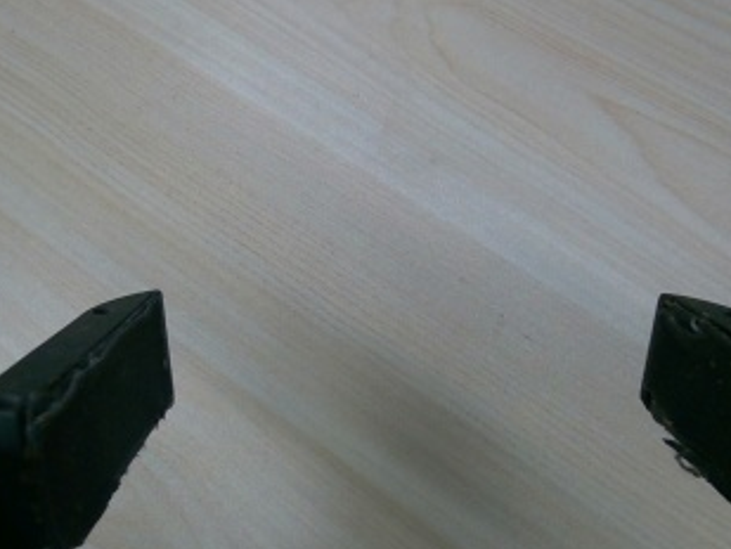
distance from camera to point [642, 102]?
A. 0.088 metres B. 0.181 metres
B
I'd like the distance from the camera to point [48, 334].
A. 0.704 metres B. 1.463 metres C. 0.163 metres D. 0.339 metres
C
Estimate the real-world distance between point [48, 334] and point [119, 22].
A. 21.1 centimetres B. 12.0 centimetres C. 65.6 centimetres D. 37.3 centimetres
B
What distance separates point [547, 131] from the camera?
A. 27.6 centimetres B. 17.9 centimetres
B
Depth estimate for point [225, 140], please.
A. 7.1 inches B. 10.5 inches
A
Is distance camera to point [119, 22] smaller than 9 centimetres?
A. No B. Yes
A
